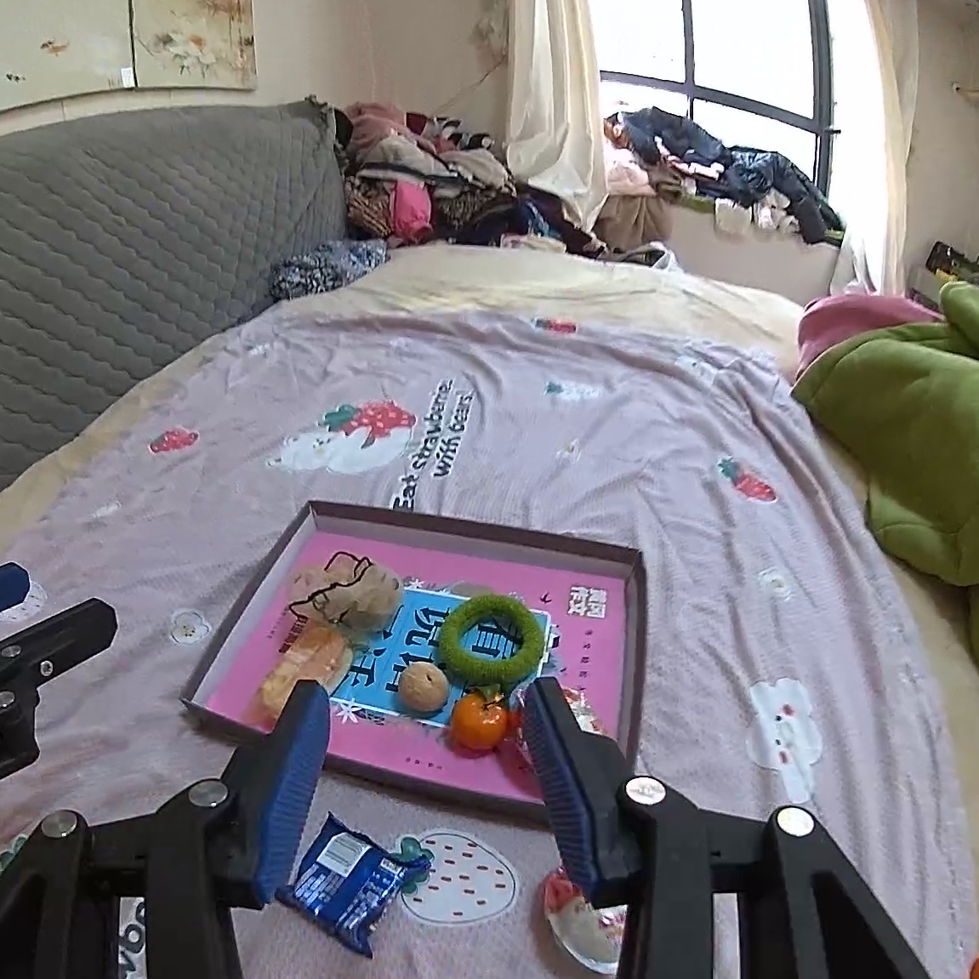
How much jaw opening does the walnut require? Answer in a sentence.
A grasp on the walnut requires a jaw opening of about 3.5cm.
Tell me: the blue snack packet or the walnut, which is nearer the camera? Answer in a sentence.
Between the blue snack packet and the walnut, the lens is nearest to the blue snack packet.
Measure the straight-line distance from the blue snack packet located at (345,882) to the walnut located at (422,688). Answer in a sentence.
distance from the blue snack packet to the walnut is roughly 13.6cm
